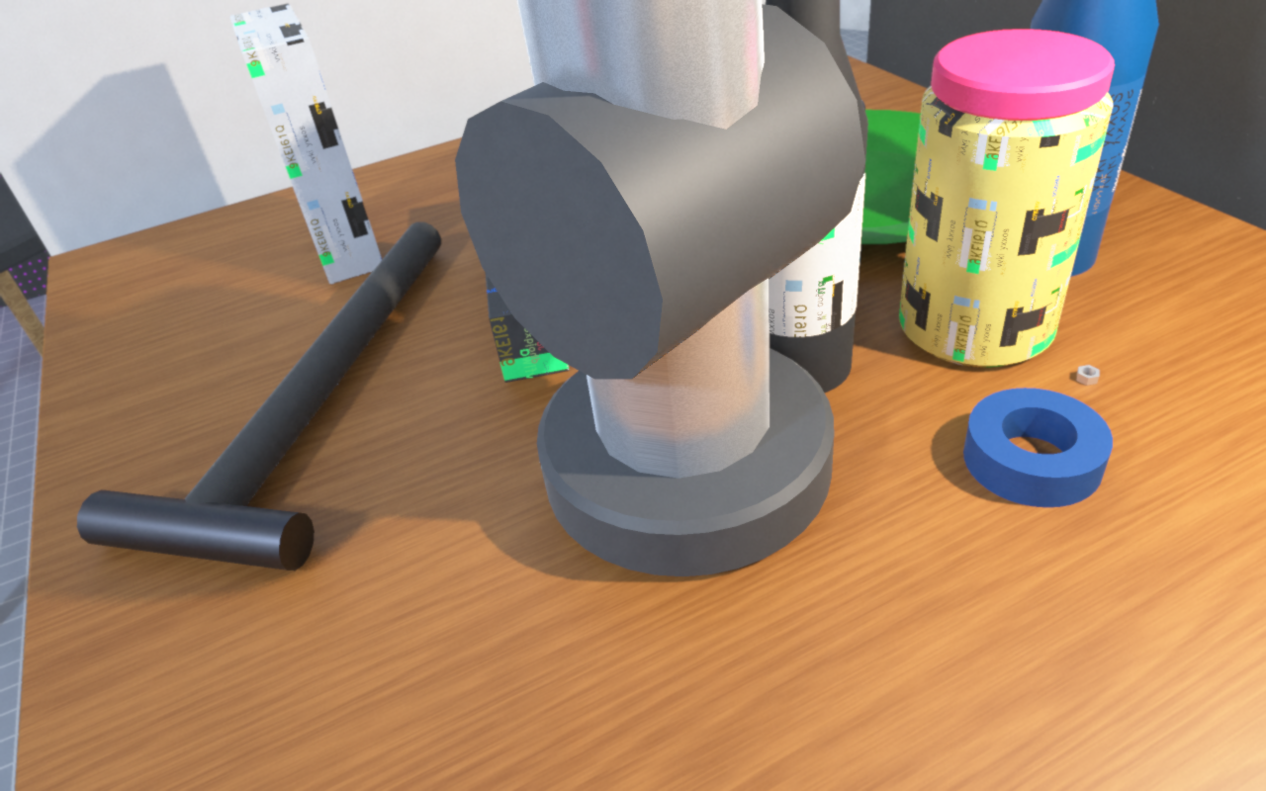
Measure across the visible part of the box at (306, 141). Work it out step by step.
True span ≈ 3.8 cm
Edges: (279, 151), (339, 131)
Apparent span = sqrt((339 - 279)^2 + (151 - 131)^2) = 63 px
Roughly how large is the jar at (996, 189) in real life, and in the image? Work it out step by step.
True span ≈ 16.4 cm
Edges: (955, 363), (1034, 29)
Apparent span = sqrt((1034 - 955)^2 + (363 - 29)^2) = 343 px
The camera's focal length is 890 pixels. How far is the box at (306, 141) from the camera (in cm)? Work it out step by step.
Depth = focal length * true span / apparent span = 890 * 3.8 / 63 = 53.7 cm
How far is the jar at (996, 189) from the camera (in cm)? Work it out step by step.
Depth = focal length * true span / apparent span = 890 * 16.4 / 343 = 42.6 cm
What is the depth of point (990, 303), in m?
0.439
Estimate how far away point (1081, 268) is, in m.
0.525
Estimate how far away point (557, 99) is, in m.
0.280
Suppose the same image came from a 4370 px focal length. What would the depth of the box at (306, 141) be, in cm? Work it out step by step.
Depth = focal length * true span / apparent span = 4370 * 3.8 / 63 = 263.6 cm
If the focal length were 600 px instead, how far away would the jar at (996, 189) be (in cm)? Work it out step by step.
Depth = focal length * true span / apparent span = 600 * 16.4 / 343 = 28.7 cm
